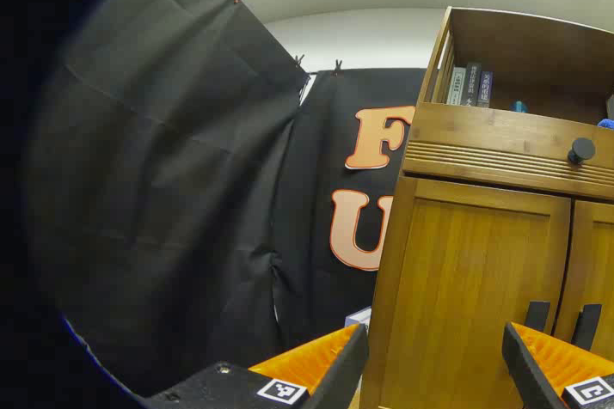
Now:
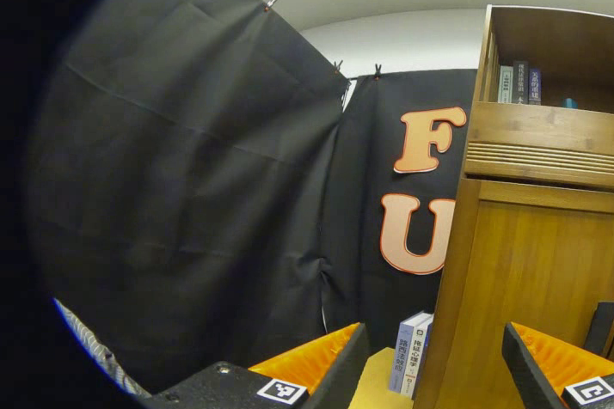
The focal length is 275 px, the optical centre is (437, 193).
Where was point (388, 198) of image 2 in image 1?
[338, 194]
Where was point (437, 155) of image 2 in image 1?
[388, 152]
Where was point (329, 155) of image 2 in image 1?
[283, 150]
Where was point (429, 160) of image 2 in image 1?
[380, 157]
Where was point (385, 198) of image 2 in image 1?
[336, 194]
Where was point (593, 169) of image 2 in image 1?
[530, 171]
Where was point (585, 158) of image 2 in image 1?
[522, 160]
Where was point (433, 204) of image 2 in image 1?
[382, 200]
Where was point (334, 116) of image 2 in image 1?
[290, 110]
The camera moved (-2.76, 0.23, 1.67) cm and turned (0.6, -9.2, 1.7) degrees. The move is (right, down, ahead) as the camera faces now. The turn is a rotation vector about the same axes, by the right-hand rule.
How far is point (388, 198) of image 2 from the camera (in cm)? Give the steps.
In image 1: (338, 194)
Lens distortion: small
Corrected for the turn = (338, 194) rotated by (-0.6, 9.2, -1.7) degrees = (386, 199)
Disparity in x = 386 − 388 = -2 px, too small to triangulate
Depth by eye ≈ 103.7 cm
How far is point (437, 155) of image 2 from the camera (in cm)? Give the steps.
In image 1: (388, 152)
Lens distortion: too large to triangulate
Depth by eye ≈ 101.9 cm
